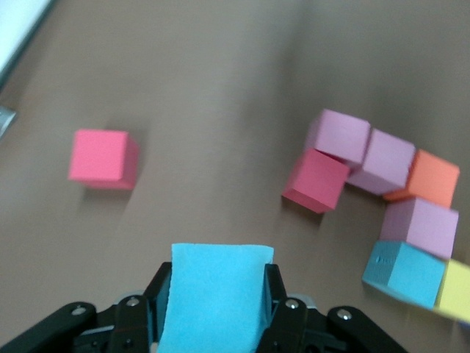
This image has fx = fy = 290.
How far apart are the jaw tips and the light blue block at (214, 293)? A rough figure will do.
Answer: About 1 inch.
